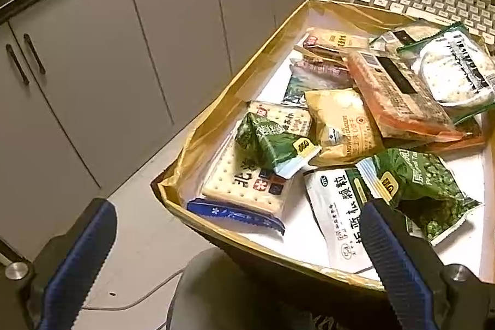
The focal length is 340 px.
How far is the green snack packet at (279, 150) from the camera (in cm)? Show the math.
True span ≈ 5.1 cm
Endpoints: (237, 131), (308, 163)
Span in pixels = √((308 - 237)² + (163 - 131)²) = 78 px
Distance = focal length × true span / span in pixels = 340 × 5.1 / 78 = 22.2 cm
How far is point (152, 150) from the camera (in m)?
1.20
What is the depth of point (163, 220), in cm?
103.9
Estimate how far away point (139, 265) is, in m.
0.92
